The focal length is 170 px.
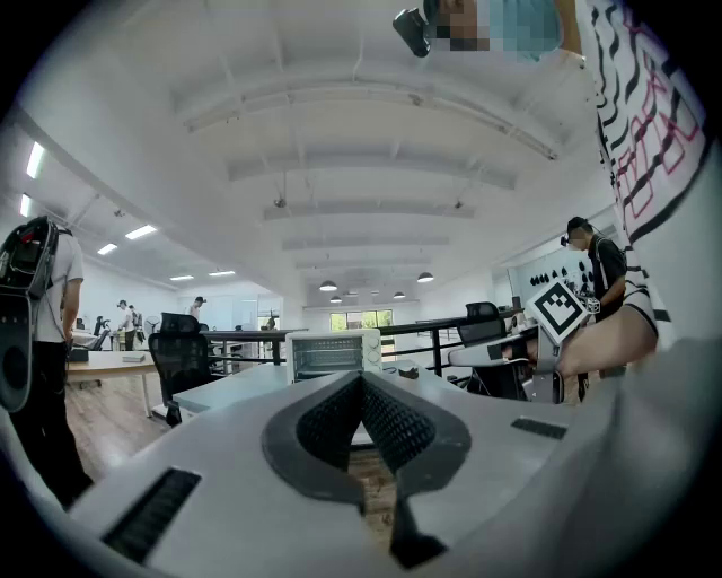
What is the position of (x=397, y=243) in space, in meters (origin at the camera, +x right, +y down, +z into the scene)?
(1.171, -1.435, 5.073)

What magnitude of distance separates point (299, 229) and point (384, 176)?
2.607 m

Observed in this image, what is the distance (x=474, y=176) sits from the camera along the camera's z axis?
2764mm

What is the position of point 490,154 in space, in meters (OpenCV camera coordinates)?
(2.451, -2.554, 2.225)

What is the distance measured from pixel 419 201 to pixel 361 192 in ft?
4.741

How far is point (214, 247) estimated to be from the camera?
7.809 feet

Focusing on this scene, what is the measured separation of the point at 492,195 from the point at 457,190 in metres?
1.043

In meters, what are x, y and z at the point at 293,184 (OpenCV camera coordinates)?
(-1.284, -2.070, 2.926)

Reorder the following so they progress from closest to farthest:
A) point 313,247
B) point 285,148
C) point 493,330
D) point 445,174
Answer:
point 493,330 → point 285,148 → point 445,174 → point 313,247

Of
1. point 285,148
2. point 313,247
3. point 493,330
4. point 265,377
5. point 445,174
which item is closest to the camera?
point 265,377

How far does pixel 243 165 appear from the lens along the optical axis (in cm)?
225.7

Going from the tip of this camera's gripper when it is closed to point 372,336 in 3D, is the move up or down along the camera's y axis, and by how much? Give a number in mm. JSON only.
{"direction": "down", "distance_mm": 160}

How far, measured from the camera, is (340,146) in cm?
229.9

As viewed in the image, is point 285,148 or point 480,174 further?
point 480,174

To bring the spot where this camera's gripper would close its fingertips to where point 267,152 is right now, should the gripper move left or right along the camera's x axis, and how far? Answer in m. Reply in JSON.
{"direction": "left", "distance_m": 1.508}

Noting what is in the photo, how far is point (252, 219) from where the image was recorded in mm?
3440

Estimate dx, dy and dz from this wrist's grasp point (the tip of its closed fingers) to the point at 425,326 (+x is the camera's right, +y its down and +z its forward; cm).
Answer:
(60.2, 28.5, 138.5)

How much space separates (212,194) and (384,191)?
3.310m

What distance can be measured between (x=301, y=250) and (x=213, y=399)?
4.966m

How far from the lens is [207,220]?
6.858ft

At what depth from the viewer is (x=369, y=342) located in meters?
0.752

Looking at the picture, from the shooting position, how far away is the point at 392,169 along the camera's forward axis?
9.065ft

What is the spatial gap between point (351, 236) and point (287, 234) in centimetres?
185.5

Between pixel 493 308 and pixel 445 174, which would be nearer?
pixel 493 308

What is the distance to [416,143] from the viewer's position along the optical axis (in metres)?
2.272

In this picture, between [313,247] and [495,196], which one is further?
[313,247]

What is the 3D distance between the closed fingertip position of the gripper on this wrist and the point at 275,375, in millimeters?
1090
